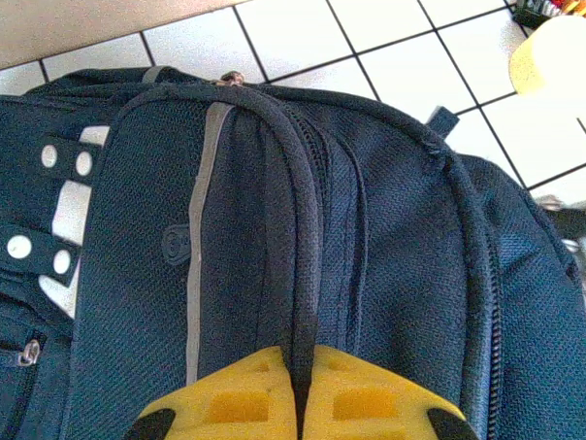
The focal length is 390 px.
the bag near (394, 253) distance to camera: 12.1 centimetres
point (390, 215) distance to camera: 12.3 centimetres
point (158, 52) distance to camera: 38.2 centimetres
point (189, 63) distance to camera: 38.3 centimetres
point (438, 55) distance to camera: 41.9 centimetres
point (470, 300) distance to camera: 11.3 centimetres
